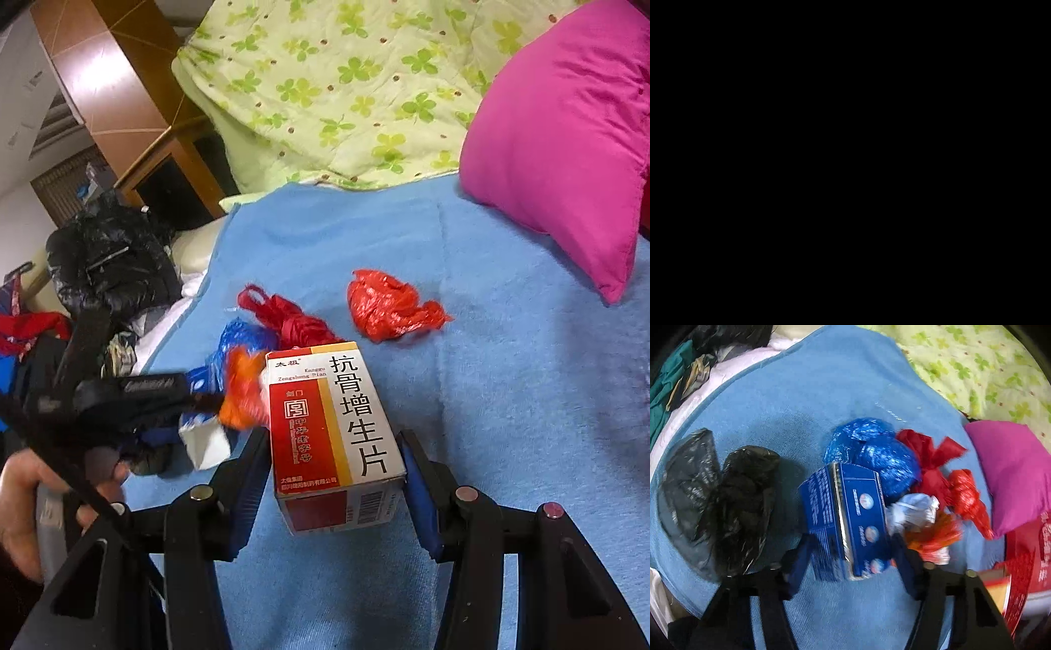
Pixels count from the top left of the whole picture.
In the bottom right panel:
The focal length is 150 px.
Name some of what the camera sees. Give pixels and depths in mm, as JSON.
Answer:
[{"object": "dark blue carton", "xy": [851, 505], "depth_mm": 101}, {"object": "blue blanket", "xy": [790, 408], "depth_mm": 176}, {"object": "orange wrapper", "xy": [933, 533], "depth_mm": 108}, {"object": "black plastic bag", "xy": [725, 495], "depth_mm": 80}, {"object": "crumpled blue plastic bag", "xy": [875, 455], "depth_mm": 136}]

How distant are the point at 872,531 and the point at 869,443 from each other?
0.082 meters

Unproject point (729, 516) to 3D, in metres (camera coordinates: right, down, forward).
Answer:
(-0.080, 0.013, 0.078)

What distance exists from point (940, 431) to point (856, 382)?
8.08 inches

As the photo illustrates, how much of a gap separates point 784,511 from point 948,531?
0.489ft

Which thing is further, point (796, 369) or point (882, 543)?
point (796, 369)

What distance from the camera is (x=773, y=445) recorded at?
15.4cm

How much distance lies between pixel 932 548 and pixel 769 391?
11.55 inches

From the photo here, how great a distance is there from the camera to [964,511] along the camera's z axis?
182 mm

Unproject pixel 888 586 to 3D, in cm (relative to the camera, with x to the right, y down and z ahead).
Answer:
(4.2, 10.0, 14.6)

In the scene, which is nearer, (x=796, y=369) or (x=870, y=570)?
(x=870, y=570)

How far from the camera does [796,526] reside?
5.45 inches

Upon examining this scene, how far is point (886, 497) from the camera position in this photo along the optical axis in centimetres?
15.0

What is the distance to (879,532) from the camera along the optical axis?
105 millimetres

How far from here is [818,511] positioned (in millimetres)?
109

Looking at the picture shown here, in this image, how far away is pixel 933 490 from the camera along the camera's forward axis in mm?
168

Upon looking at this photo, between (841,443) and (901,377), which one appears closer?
(841,443)

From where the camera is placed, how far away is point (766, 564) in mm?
117
